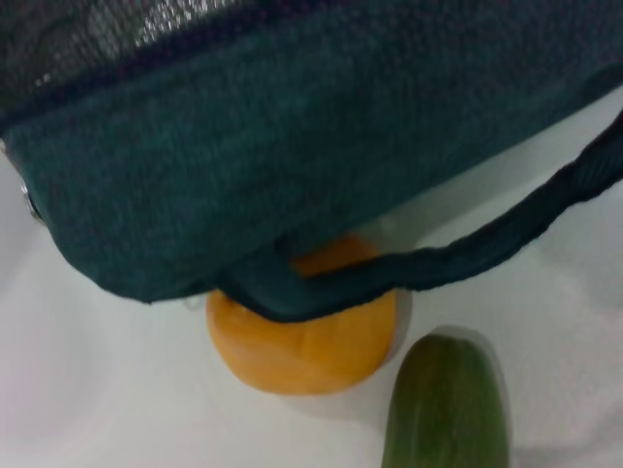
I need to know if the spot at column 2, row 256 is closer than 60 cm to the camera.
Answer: yes
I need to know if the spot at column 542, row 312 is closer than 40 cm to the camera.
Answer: yes
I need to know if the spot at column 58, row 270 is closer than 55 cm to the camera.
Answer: yes
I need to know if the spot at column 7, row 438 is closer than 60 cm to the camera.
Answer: yes
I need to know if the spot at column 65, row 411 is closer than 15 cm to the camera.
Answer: no
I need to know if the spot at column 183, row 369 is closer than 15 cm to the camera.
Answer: no
